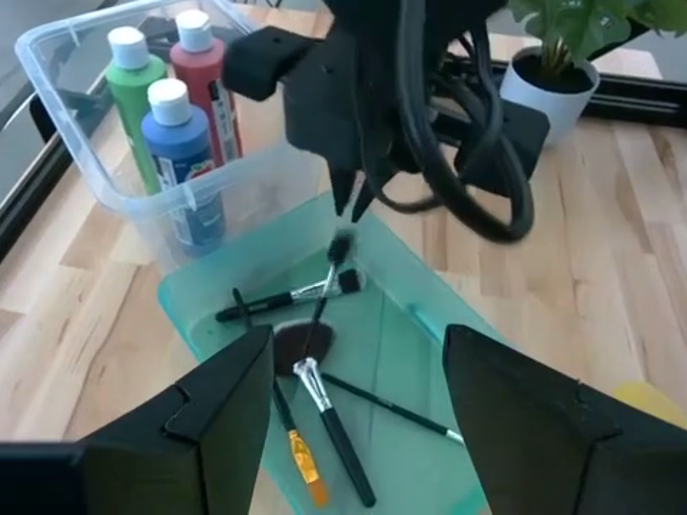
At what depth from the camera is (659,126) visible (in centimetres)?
62.3

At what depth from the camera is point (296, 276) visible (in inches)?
17.21

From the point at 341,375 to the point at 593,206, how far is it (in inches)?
13.69

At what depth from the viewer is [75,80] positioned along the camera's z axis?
16.83 inches

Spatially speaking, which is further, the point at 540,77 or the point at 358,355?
the point at 540,77

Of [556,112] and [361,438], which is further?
[556,112]

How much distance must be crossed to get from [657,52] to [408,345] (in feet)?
2.14

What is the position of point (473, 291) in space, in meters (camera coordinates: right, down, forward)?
(0.122, 0.032, 0.446)

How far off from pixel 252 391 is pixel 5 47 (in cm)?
278.0

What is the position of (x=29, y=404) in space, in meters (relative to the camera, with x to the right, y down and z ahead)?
(-0.248, 0.116, 0.348)

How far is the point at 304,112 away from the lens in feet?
0.71

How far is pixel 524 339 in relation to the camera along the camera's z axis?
1.372 feet

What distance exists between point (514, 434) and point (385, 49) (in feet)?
0.55

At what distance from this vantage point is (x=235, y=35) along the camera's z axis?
16.57 inches

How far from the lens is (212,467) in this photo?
62 millimetres

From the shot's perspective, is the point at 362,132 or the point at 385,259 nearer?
the point at 362,132

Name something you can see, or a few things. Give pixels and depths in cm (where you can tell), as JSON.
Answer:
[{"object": "thin dark-handled brush", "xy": [334, 279], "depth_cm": 43.8}, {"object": "clear bin", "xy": [92, 170]}, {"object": "green bin", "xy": [201, 318], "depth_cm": 40.1}]

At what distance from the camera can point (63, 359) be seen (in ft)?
1.22
